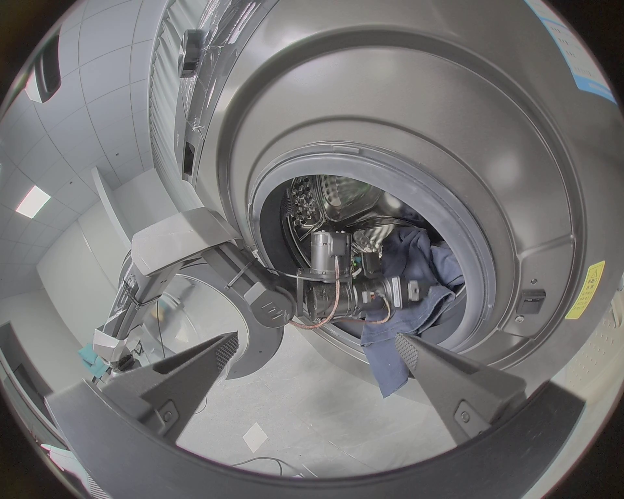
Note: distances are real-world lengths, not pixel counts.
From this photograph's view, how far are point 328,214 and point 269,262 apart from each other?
1.023 ft

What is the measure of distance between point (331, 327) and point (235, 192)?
0.30 metres

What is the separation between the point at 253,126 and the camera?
12.9cm

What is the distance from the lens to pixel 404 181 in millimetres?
89

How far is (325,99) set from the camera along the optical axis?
0.08m

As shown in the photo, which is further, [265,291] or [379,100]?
[265,291]

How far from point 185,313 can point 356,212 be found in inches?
20.06

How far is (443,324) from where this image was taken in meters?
0.19

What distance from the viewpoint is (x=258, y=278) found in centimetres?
20.8

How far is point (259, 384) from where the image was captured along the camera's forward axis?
62.7 centimetres

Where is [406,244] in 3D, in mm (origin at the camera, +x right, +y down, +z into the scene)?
(178, -9, 296)

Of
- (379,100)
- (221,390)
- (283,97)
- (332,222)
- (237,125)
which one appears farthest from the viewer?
(221,390)

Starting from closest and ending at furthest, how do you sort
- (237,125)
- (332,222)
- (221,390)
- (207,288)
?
(237,125), (207,288), (332,222), (221,390)

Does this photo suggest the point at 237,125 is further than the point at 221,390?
No

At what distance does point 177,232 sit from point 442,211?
25.9 centimetres

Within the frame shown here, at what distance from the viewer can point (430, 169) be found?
7.8cm

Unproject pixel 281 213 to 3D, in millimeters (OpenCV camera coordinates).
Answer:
(-50, -58, 269)

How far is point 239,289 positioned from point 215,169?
0.563 ft

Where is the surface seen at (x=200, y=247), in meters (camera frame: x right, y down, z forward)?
(-0.134, -0.002, 0.180)

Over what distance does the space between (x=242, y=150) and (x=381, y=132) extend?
145mm

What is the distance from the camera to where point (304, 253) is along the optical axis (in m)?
0.36

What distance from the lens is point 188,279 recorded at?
29.8 cm

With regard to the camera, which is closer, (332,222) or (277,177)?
(277,177)
